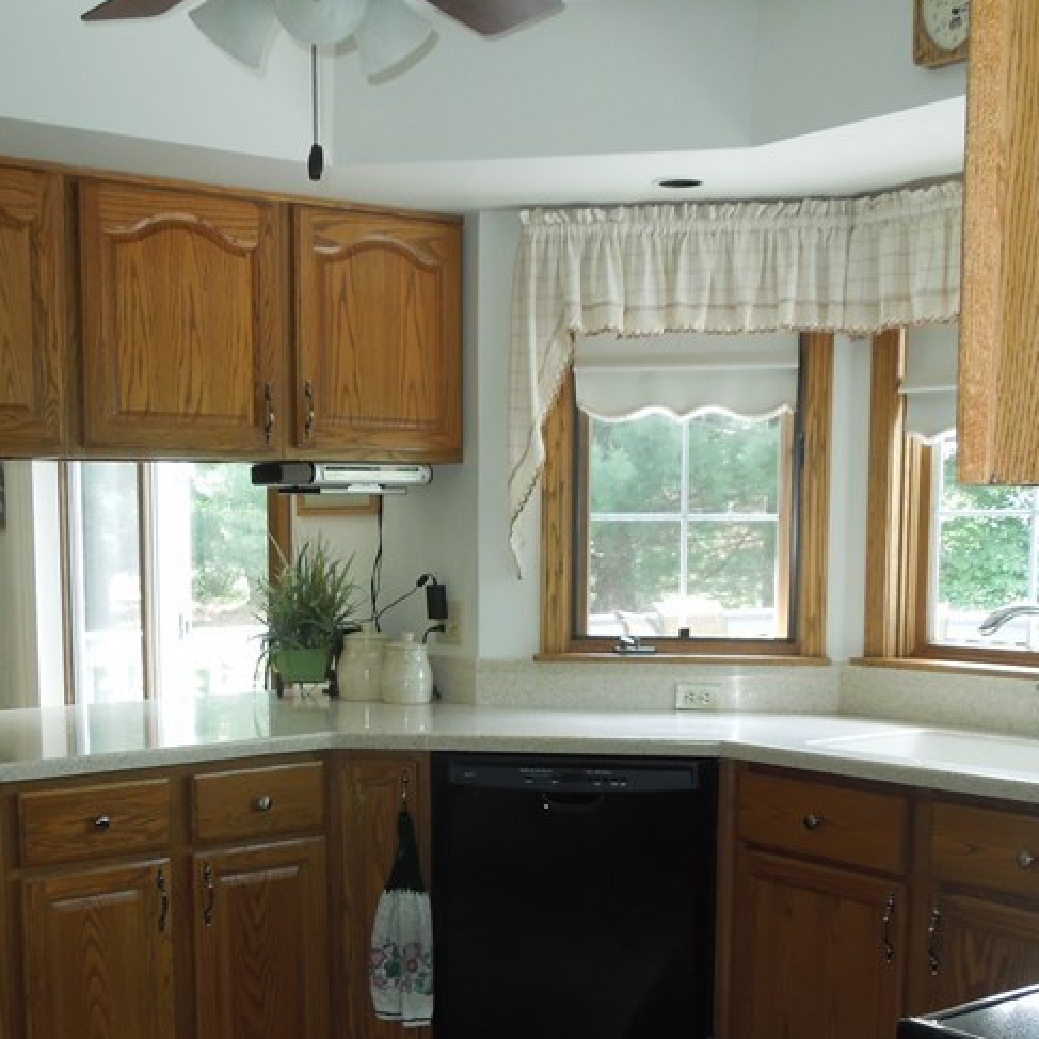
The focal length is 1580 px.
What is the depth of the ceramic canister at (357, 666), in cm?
411.5
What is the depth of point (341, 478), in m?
3.965
